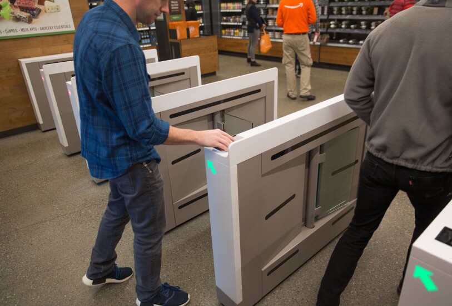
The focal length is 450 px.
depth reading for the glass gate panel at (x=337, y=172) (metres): 3.05
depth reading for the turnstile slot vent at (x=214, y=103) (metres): 3.28
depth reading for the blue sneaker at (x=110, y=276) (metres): 2.88
